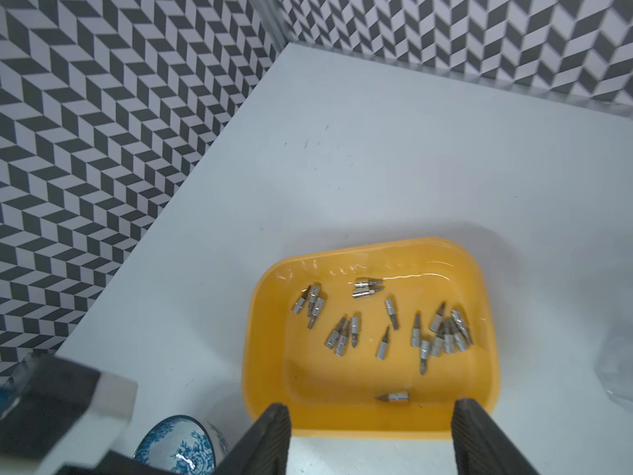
Prompt: Move the end effector until it points at the blue-and-white bowl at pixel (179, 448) — how far in each direction, sideways and vertical, in centimeters? Just the number. Use signs: + is left and down.
Response: 18.9, 23.2

Prompt: how far ahead along the gripper direction is the blue-and-white bowl
(in centimeters) Just the number.
Response: 11.7

